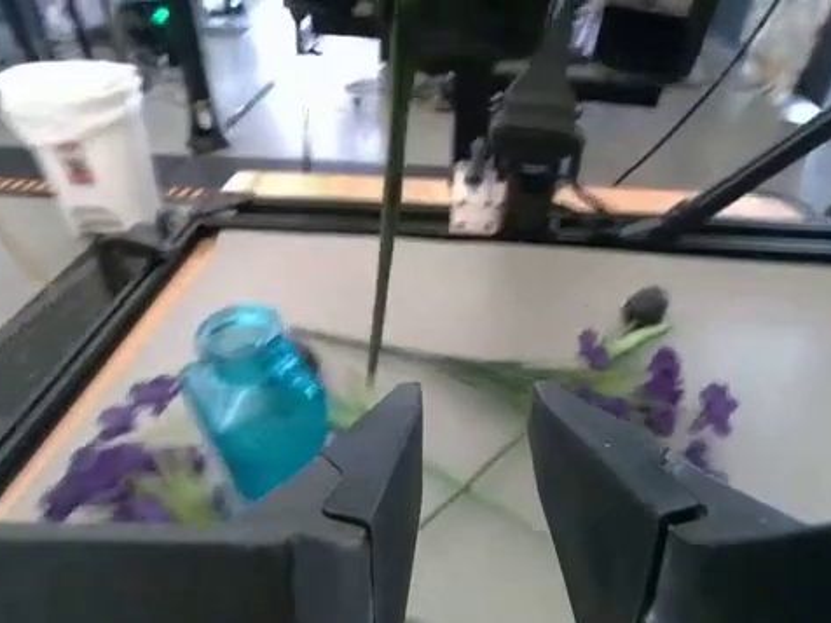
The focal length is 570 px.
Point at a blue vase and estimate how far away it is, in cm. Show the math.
Location: (255, 397)
Opposite edges: (199, 427), (309, 363)
Size in pixels = √((309 − 199)² + (427 − 363)²) = 127 px
Real size ≈ 6.9 cm
Depth = focal length × real size / size in pixels = 570 × 6.9 / 127 = 31.0 cm
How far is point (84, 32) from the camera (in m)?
3.820
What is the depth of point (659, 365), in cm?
42.2
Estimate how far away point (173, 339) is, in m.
0.488
